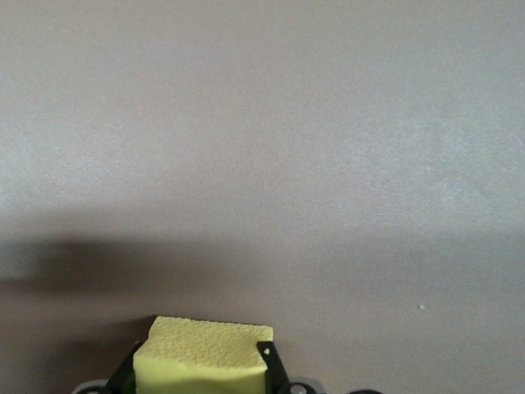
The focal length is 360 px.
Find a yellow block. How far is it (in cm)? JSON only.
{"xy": [200, 369], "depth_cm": 12.8}
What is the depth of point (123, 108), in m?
0.193
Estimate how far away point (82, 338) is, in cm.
20.0
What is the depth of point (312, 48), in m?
0.182
